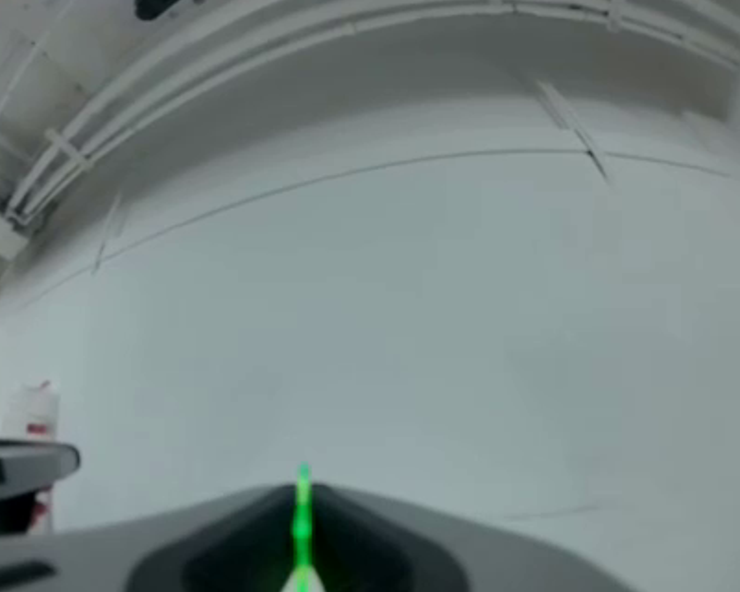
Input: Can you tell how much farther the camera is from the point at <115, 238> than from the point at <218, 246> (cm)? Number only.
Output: 28.3
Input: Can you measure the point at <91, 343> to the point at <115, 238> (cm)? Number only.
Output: 73.6
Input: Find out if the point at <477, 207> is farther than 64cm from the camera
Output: Yes.
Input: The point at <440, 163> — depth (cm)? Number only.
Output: 99.7
